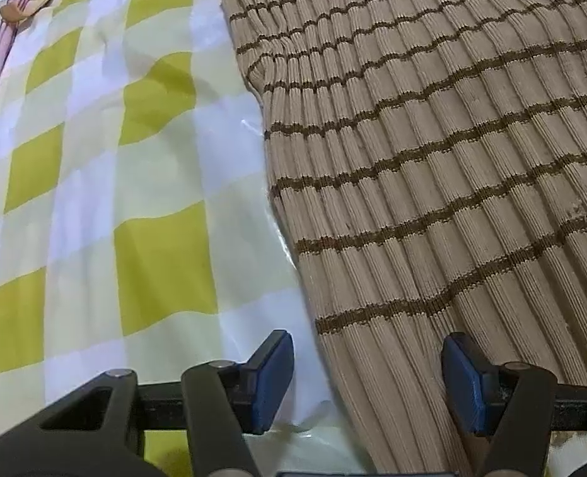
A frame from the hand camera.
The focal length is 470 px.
Input: Please estimate how far pixel <460, 329> lies from the tan striped sweater at <521, 123>.
Output: Around 8.5 cm.
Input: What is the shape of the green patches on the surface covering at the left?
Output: Roughly rectangular
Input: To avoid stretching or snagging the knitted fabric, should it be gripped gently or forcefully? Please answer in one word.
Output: Gently
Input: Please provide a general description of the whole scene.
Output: A brown ribbed knitted textile with darker bands covers much of the right side of the view. It lies on a pale surface covering with green patches. Two dark gripper fingers extend into the view from the bottom edge.
Input: What is the depth value of the tan striped sweater at <521, 123>?
Output: Around 16.6 cm.
Input: At what distance from the camera does pixel <11, 22> appear?
Output: Around 39.4 cm.
